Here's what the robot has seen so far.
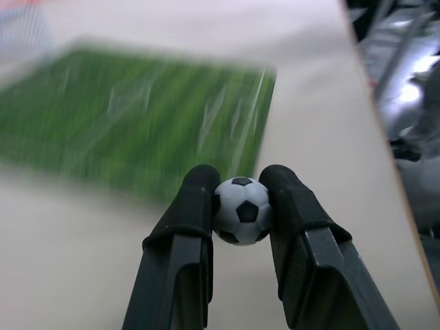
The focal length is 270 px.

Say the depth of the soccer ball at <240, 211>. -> approx. 3.1 inches
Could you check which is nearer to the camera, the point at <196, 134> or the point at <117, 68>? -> the point at <196, 134>
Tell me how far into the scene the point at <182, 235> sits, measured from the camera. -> approx. 2.5 inches
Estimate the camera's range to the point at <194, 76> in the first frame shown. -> approx. 11.3 inches
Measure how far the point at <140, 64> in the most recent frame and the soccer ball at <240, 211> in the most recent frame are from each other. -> approx. 11.0 inches
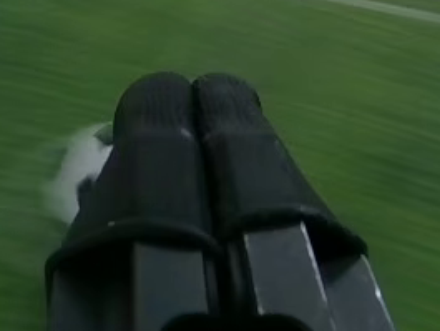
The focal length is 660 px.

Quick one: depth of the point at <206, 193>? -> approx. 2.8 inches
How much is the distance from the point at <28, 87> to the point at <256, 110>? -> approx. 4.0 inches
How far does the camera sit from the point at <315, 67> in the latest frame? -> approx. 7.1 inches
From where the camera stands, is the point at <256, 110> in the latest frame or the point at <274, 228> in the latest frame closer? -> the point at <274, 228> in the latest frame
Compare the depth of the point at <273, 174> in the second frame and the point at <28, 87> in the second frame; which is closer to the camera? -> the point at <273, 174> in the second frame
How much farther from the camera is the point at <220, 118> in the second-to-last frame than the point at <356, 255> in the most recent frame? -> 6.2 inches
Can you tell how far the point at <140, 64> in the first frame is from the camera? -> approx. 12.1 inches
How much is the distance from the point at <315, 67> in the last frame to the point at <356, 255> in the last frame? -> approx. 4.5 inches
